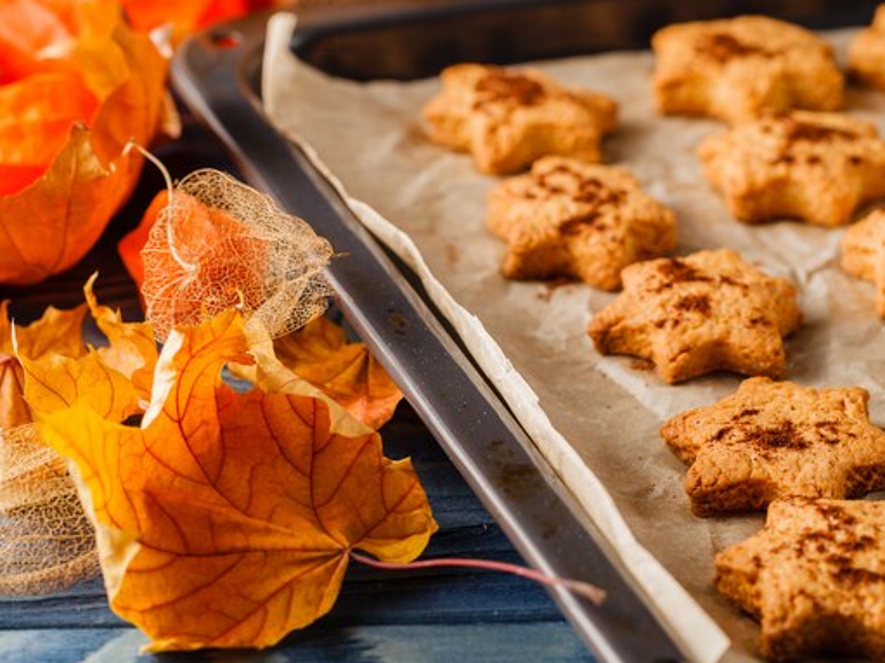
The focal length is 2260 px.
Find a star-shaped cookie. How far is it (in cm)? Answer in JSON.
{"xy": [700, 315], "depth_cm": 59.5}
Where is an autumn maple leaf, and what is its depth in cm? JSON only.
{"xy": [229, 499], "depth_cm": 52.8}
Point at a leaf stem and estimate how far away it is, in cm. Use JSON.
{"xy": [494, 566], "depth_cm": 50.1}
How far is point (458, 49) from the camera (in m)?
0.767
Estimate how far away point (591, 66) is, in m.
0.767
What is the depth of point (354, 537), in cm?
53.0
